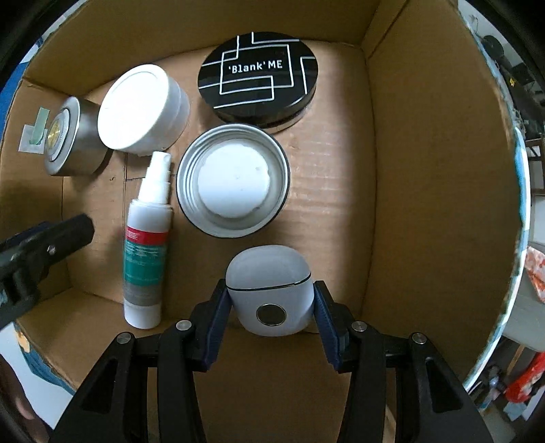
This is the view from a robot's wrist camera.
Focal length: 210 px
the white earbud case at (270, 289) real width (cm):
4
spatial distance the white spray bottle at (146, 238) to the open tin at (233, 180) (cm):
7
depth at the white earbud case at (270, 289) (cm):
9
